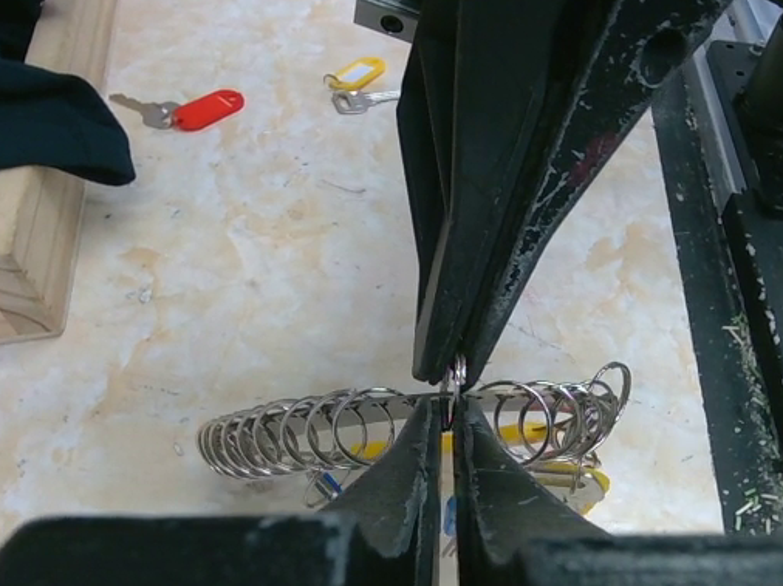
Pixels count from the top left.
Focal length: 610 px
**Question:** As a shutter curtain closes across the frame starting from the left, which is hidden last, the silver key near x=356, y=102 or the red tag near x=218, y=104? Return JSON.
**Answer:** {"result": "the silver key"}

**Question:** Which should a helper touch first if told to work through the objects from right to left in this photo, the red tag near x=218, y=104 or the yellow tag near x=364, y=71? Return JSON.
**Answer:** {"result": "the yellow tag"}

